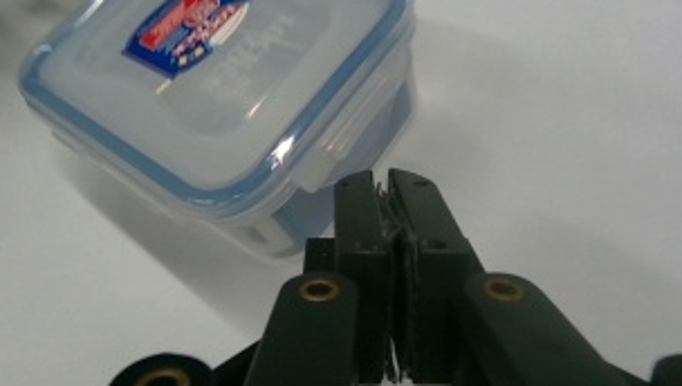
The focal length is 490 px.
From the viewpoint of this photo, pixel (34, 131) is 23.6 centimeters away.
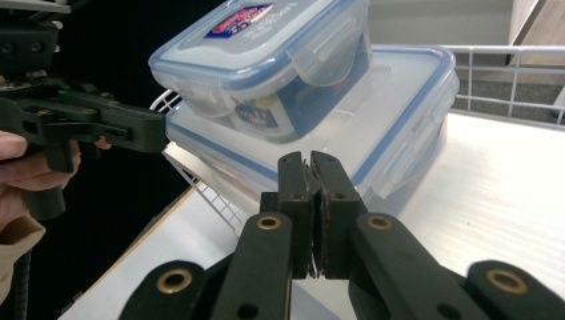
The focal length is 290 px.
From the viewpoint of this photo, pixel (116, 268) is 53.7 centimeters away.
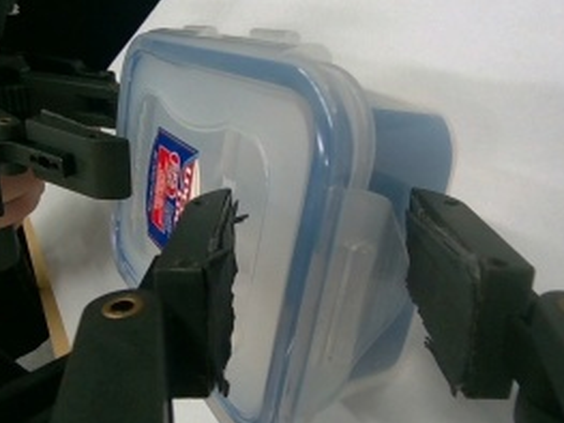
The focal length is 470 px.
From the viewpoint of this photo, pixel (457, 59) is 17.8 centimeters away.
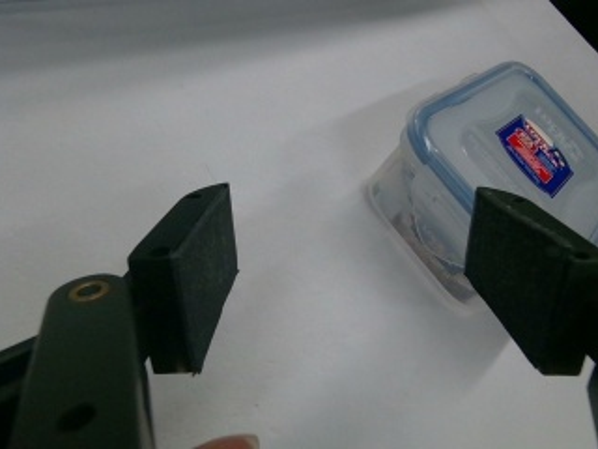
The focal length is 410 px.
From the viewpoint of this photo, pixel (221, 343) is 13.9 centimeters away.
